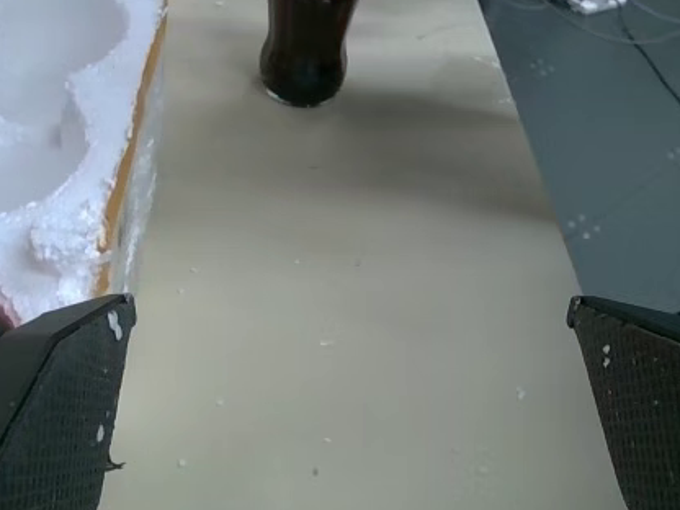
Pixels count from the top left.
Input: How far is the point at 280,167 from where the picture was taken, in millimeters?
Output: That's 347 mm.
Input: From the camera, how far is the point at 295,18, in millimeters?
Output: Estimated at 360 mm.
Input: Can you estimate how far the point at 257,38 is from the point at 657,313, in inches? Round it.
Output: Around 15 in.
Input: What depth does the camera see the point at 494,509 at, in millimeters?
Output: 245 mm from the camera.
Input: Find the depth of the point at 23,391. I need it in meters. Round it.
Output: About 0.06 m.
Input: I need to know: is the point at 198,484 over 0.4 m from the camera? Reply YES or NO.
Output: NO
